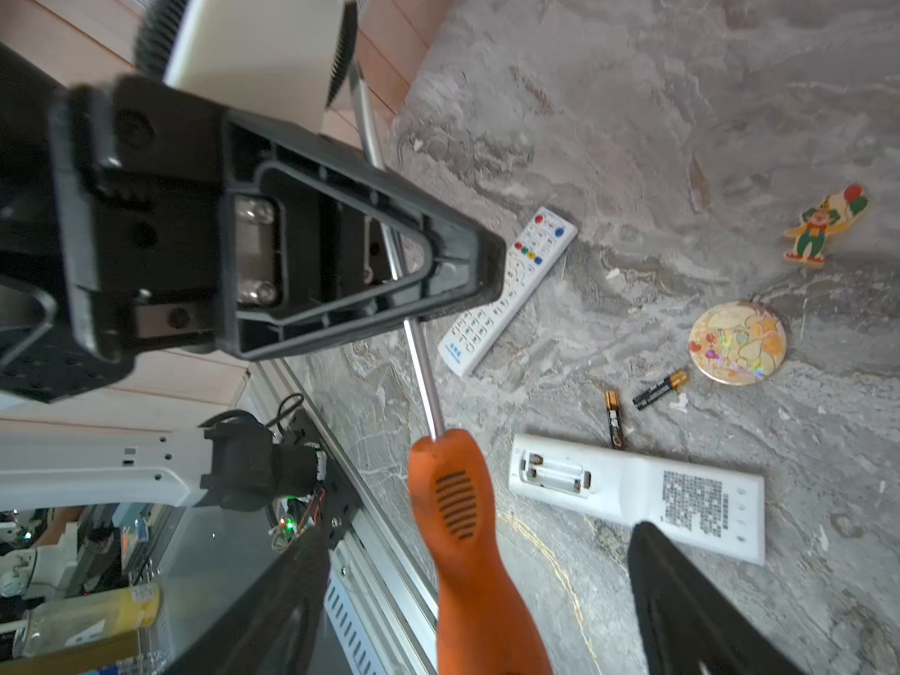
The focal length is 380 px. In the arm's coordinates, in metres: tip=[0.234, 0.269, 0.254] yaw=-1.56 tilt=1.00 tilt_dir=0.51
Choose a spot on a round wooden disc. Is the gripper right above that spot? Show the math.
Round wooden disc: at (736, 336)
Spot straight below the gripper: (469, 546)
Gap right in the image ≈ 0.068 m
Gap up in the image ≈ 0.105 m
Image right, in the arm's axes = (cos(yaw), sin(yaw)) = (cos(-1.56), sin(-1.56)) = (0.011, -1.000)
Image up, in the arm's axes = (-sin(yaw), cos(yaw)) = (1.000, 0.011)
Move = gap right × image right + gap up × image up = 0.068 × (0.011, -1.000) + 0.105 × (1.000, 0.011) = (0.106, -0.067) m
Target = tip + move = (0.234, 0.269) + (0.106, -0.067) = (0.340, 0.202) m
Distance to move = √(0.106² + (-0.067)²) = 0.125 m
Lined up (within 0.02 m)? 0.125 ≥ 0.02, so no
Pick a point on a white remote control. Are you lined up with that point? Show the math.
White remote control: at (549, 233)
Spot straight below the gripper: (469, 546)
Gap right in the image ≈ -0.061 m (as if seen from straight overhead; perspective puts the point's pixel right of the landing spot)
Gap up in the image ≈ 0.231 m
Image right, in the arm's axes = (cos(yaw), sin(yaw)) = (cos(-1.56), sin(-1.56)) = (0.011, -1.000)
Image up, in the arm's axes = (-sin(yaw), cos(yaw)) = (1.000, 0.011)
Move = gap right × image right + gap up × image up = -0.061 × (0.011, -1.000) + 0.231 × (1.000, 0.011) = (0.230, 0.064) m
Target = tip + move = (0.234, 0.269) + (0.230, 0.064) = (0.464, 0.333) m
Distance to move = √(0.230² + 0.064²) = 0.239 m
Lined up (within 0.02 m)? 0.239 ≥ 0.02, so no
